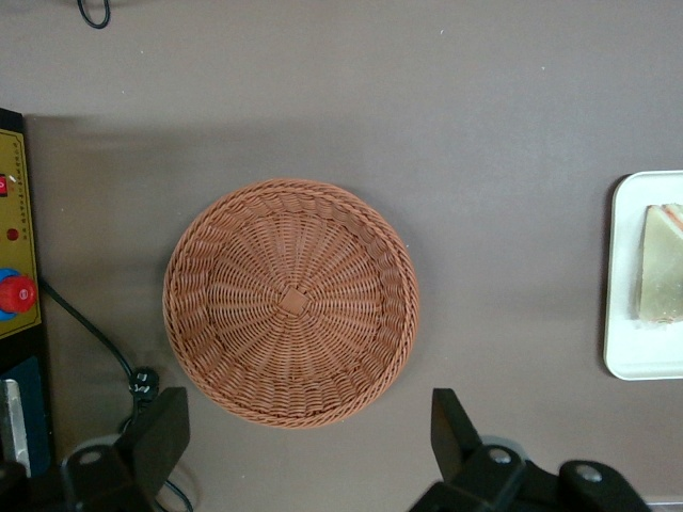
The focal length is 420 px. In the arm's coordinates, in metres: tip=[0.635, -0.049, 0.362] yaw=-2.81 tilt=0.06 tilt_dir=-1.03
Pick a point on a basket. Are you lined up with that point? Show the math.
Basket: pixel (290, 301)
Spot straight below the gripper: (336, 272)
Error right in the image: about -0.057 m
Error up in the image: about -0.036 m
Image right, in the arm's axes = (cos(yaw), sin(yaw)) = (cos(-2.81), sin(-2.81)) = (-0.946, -0.326)
Image up, in the arm's axes = (-sin(yaw), cos(yaw)) = (0.326, -0.946)
Move = error right * image right + error up * image up = -0.057 * (-0.946, -0.326) + (-0.036) * (0.326, -0.946) = (0.042, 0.053) m
Target = tip + move = (0.635, -0.049) + (0.042, 0.053) = (0.677, 0.004) m
Distance to move = sqrt(0.042^2 + 0.053^2) = 0.068 m
Lined up (within 0.02 m)? 0.068 >= 0.02, so no
